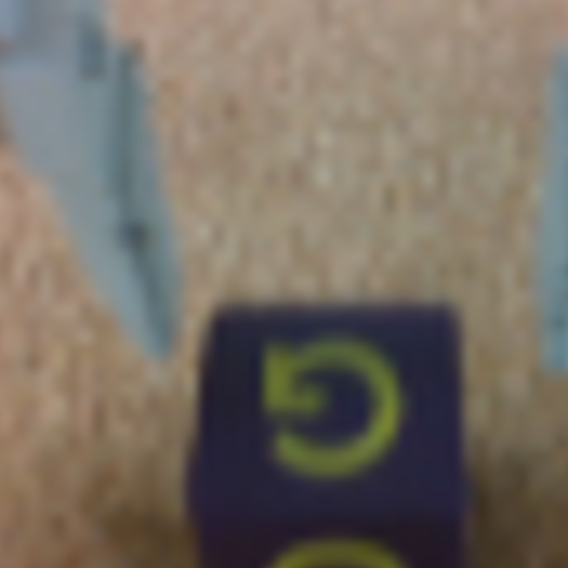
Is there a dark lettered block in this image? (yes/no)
Yes
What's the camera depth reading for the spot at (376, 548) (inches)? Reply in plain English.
The spot at (376, 548) sits about 6.9 inches away.
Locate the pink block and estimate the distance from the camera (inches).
I can't tell, because I don't see any pink block.
